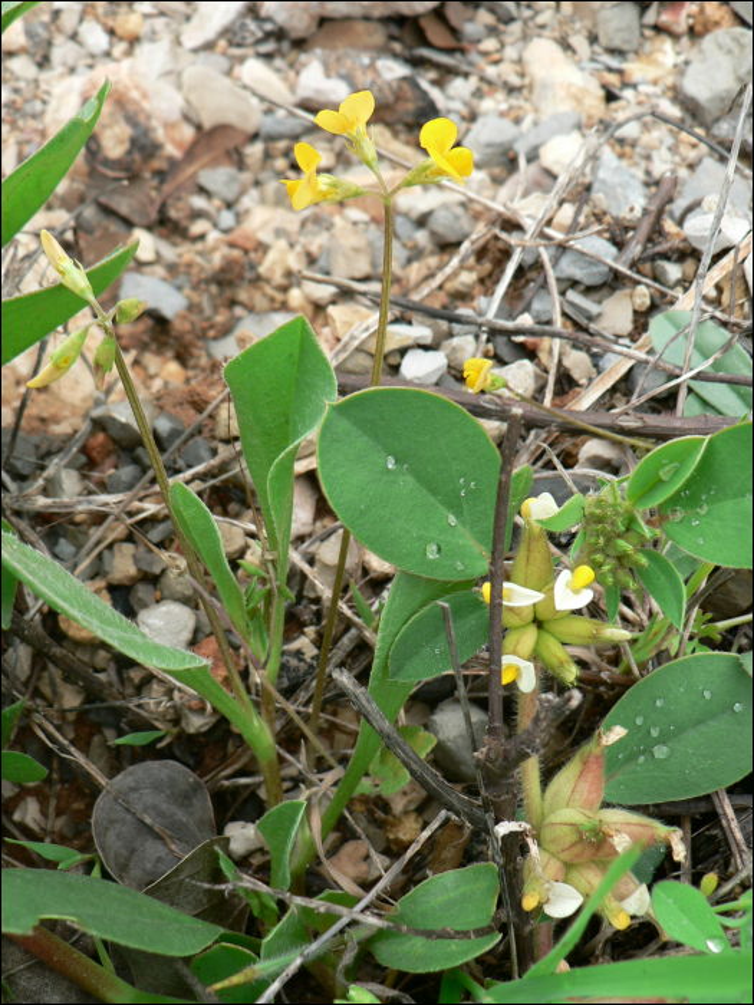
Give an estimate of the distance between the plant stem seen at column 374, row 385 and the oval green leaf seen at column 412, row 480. 0.017 m
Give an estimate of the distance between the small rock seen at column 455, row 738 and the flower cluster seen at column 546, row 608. 0.039 m
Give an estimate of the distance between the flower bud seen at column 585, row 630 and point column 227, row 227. 0.134 m
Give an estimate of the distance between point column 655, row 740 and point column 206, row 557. 0.064 m
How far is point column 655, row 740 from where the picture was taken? 0.145 m
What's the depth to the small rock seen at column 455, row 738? 0.172 m
